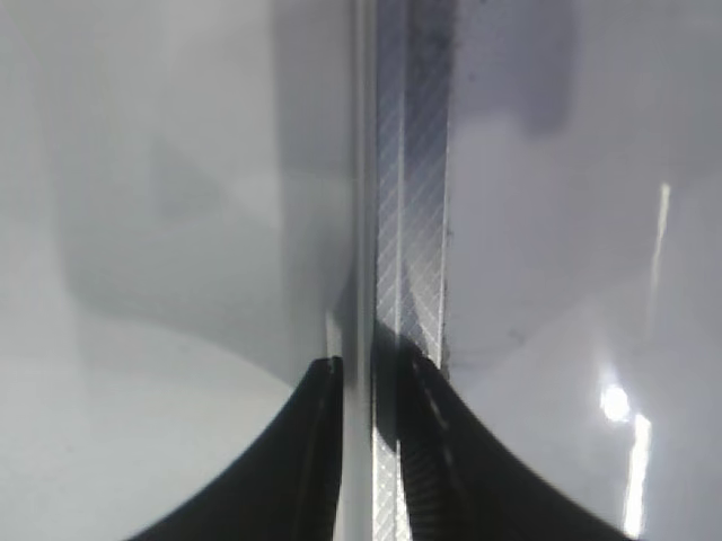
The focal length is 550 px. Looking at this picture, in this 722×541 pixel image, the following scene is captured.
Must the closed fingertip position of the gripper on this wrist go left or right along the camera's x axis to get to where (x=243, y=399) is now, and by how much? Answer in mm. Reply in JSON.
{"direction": "left", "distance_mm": 27}

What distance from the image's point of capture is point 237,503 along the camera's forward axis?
0.222ft

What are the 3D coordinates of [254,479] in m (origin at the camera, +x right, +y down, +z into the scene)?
(-0.014, 0.030, 0.073)

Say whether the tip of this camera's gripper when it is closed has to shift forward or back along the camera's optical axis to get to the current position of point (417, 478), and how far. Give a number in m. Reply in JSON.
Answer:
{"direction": "back", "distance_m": 0.025}

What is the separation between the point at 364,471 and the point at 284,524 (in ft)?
0.204

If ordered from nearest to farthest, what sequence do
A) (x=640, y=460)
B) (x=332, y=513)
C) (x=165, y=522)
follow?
(x=165, y=522) → (x=332, y=513) → (x=640, y=460)

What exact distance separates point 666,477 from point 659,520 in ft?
0.042

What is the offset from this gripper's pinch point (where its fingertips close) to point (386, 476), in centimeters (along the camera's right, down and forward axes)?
(0.3, 1.7, 0.1)

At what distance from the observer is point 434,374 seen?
0.105 m

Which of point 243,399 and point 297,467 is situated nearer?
point 297,467

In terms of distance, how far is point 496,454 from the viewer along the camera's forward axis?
0.081 metres

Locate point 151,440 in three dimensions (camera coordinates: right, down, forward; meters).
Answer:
(-0.044, 0.040, 0.118)

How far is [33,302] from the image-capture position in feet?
0.342

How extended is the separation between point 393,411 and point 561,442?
0.044m

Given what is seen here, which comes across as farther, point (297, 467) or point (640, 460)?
point (640, 460)

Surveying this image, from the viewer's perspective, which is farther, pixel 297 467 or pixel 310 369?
pixel 310 369

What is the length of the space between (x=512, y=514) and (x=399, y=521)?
67 millimetres

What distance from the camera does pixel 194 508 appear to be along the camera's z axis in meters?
0.067

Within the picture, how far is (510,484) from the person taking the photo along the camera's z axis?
7.3 cm

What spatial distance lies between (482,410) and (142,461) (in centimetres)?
7.4

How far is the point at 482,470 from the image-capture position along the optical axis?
7.6 cm

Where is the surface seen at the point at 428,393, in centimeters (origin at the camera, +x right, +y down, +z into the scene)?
(1.2, 2.5, 9.8)

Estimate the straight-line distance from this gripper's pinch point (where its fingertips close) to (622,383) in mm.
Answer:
60

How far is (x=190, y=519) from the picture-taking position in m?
0.064

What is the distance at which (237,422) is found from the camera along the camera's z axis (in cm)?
11.7

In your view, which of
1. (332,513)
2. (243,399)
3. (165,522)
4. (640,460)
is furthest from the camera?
(640,460)
